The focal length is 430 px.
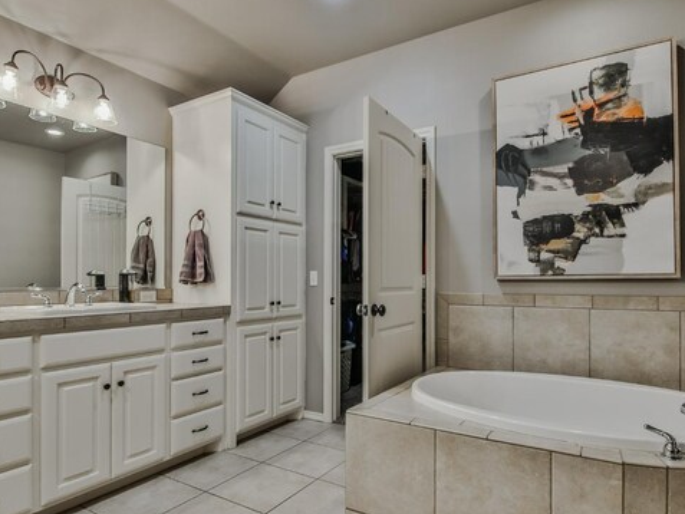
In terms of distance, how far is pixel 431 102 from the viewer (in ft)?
9.27

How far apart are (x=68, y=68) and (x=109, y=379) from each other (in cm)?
185

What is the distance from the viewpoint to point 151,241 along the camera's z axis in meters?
3.01

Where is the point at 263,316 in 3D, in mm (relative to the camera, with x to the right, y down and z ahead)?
(-535, 414, 2970)

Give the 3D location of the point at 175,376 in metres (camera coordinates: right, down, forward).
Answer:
(-0.93, 0.68, 2.44)

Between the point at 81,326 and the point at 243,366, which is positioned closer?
the point at 81,326

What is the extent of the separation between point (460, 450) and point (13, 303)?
2410mm

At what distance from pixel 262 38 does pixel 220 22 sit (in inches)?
11.4

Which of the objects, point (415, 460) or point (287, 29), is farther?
point (287, 29)

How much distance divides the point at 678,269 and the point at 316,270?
223cm

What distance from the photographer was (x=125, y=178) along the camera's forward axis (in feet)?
9.59

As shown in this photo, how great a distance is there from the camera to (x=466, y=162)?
2671 mm

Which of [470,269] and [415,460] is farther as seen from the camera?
[470,269]

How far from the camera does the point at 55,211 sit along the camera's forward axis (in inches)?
103

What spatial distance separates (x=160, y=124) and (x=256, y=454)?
2.32 m

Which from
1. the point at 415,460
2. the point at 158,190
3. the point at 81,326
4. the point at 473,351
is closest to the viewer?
the point at 415,460

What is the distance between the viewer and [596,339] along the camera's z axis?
2218 millimetres

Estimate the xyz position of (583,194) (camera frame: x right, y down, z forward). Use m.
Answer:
(1.29, -0.33, 2.24)

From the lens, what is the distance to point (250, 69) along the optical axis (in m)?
3.27

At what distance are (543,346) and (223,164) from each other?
2240mm

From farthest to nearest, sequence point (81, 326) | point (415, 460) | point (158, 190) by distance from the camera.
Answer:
1. point (158, 190)
2. point (81, 326)
3. point (415, 460)

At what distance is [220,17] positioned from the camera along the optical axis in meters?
2.68

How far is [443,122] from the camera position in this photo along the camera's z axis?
277 centimetres
